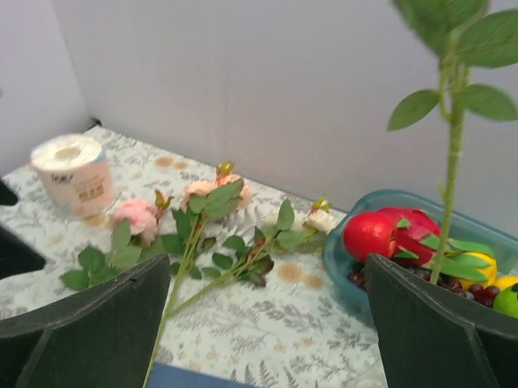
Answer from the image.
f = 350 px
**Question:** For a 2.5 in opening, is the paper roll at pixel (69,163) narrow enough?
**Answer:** no

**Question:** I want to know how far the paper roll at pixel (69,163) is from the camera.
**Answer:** 55.6 cm

